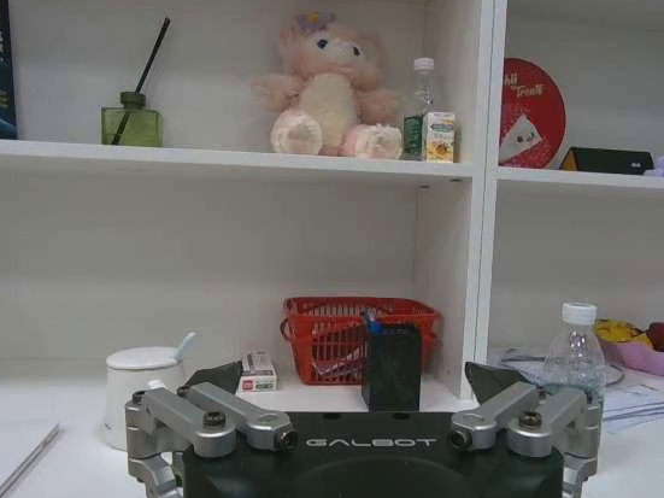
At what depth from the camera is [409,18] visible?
0.879 m

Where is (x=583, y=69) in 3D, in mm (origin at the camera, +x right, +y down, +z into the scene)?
(501, -358, 942)

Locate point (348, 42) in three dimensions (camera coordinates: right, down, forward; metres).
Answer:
(0.027, -0.332, 0.767)

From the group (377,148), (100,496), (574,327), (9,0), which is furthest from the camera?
(9,0)

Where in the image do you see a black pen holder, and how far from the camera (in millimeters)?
(392, 365), 630 millimeters

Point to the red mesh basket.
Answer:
(360, 338)

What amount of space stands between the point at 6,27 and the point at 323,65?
51.3 centimetres

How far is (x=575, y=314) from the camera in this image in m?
0.480

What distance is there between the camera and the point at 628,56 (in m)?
0.954

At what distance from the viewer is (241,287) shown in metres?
0.861

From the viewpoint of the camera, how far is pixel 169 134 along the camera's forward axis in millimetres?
829

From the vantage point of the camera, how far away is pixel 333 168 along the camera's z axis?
0.638 m

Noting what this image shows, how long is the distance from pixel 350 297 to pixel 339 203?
17.7cm

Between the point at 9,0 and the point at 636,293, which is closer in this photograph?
the point at 9,0

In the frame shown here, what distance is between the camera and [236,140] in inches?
32.77

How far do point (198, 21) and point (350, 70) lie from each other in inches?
11.27

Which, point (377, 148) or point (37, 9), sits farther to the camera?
point (37, 9)

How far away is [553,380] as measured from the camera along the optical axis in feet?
1.605

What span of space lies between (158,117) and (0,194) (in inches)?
11.81
